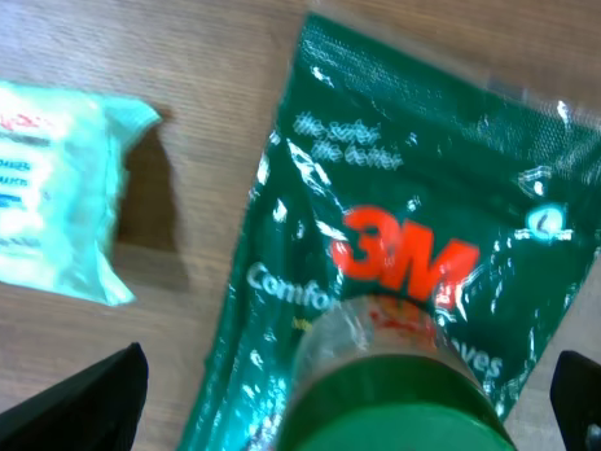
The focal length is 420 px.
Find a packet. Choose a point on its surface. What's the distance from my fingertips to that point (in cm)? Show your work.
Where the fingertips would meet: at (348, 370), depth: about 9.5 cm
Packet: at (38, 141), depth: about 14.9 cm
Forward = object depth - fingertip depth = 14.9 - 9.5 = 5.4 cm
Right of the fingertips: about -11.2 cm
Down from the fingertips: about -6.1 cm
Straight-line distance = sqrt(forward^2 + right^2 + down^2) = sqrt(5.4^2 + (-11.2)^2 + (-6.1)^2) = 13.8 cm
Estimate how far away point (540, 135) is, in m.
0.171
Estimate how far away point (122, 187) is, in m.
0.160
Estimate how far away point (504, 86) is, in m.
0.176
